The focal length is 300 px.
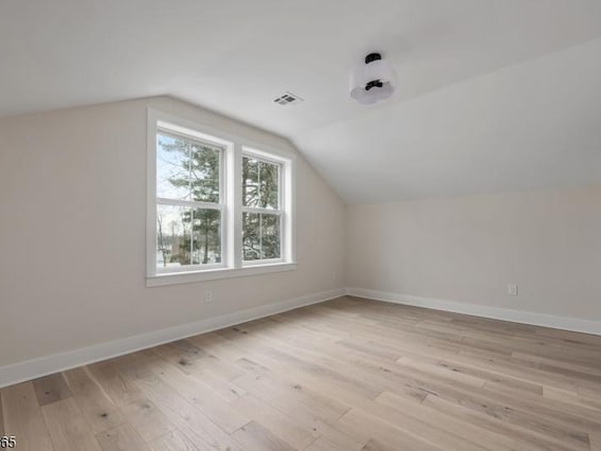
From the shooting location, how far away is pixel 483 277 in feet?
12.7

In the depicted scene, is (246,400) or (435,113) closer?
(246,400)

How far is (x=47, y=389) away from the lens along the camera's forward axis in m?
2.01

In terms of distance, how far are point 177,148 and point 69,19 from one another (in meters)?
2.01

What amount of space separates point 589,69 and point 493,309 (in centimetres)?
266

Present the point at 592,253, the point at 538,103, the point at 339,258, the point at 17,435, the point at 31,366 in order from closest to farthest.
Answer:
1. the point at 17,435
2. the point at 31,366
3. the point at 538,103
4. the point at 592,253
5. the point at 339,258

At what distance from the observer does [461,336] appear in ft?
10.2

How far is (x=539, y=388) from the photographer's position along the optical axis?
2.07 meters

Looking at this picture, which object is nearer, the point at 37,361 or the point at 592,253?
the point at 37,361

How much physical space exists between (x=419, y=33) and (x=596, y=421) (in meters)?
2.54

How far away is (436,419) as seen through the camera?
1712 mm

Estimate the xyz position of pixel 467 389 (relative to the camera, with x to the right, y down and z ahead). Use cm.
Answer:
(112, 110, 205)

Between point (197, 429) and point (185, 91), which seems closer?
point (197, 429)

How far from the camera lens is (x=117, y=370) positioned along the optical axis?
230 cm

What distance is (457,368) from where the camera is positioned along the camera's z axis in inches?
93.1

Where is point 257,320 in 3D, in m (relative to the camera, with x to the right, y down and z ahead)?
(-0.51, 1.14, 3.65)

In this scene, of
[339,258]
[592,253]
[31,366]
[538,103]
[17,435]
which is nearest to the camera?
[17,435]

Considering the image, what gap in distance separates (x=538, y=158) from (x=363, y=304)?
2741 millimetres

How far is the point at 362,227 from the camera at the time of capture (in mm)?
5018

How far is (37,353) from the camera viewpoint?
2192 millimetres

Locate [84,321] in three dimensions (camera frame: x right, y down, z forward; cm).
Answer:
(-172, 76, 240)

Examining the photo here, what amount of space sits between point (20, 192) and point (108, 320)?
116 centimetres

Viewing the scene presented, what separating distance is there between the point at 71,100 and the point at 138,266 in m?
1.40
